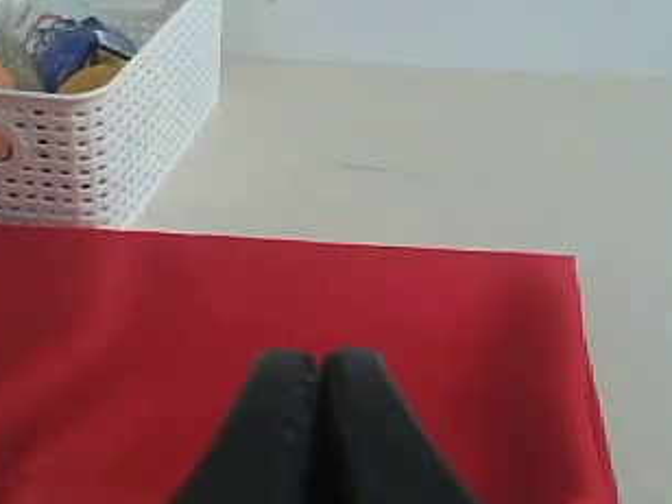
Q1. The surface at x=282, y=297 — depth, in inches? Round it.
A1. 18 inches

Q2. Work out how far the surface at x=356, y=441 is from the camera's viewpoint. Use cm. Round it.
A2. 10 centimeters

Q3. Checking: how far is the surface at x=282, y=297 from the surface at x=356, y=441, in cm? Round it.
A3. 37 centimeters

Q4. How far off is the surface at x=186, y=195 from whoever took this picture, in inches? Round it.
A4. 22 inches

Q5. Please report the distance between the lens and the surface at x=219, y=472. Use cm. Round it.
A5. 9 centimeters

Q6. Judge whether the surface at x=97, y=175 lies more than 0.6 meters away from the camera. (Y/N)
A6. N

